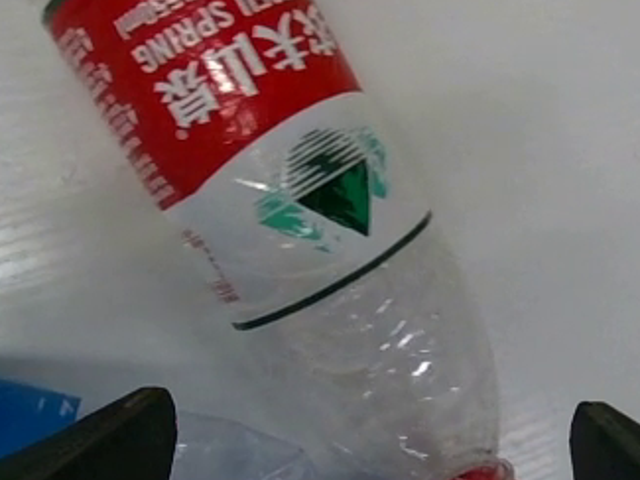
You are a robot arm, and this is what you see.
Estimate the true distance between the spot at pixel (176, 95) and the red-label bottle @ (253, 144).
2.0 centimetres
Estimate the true distance between the spot at pixel (272, 97) and the spot at pixel (511, 317).
12.9 centimetres
Estimate the true distance between the spot at pixel (511, 203) and the spot at pixel (34, 50).
15.5 centimetres
Estimate the true distance between the spot at pixel (629, 374) and the spot at pixel (327, 223).
15.7 centimetres
Does the spot at pixel (327, 223) lie farther from the camera than the spot at pixel (511, 317)? Yes or no?
no
